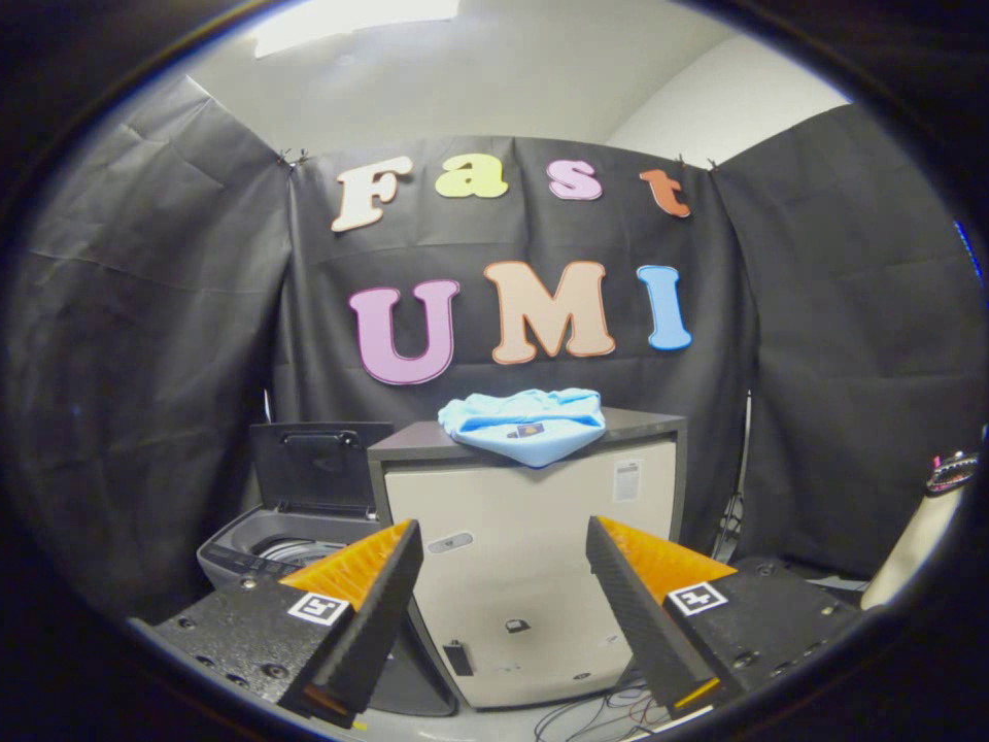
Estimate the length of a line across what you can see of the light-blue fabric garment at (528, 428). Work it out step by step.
Actual size ≈ 16.8 cm
Opposite edges: (446, 431), (605, 426)
Size in pixels = √((605 - 446)² + (431 - 426)²) = 159 px
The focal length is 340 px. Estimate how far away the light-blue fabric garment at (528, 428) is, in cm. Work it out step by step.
Distance from the camera = focal length · actual size / size in pixels = 340 · 16.8 / 159 = 35.9 cm
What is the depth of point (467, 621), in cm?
34.7
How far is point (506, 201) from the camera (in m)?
0.854
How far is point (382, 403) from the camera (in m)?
0.829
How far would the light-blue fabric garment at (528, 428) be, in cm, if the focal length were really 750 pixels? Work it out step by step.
Distance from the camera = focal length · actual size / size in pixels = 750 · 16.8 / 159 = 79.2 cm
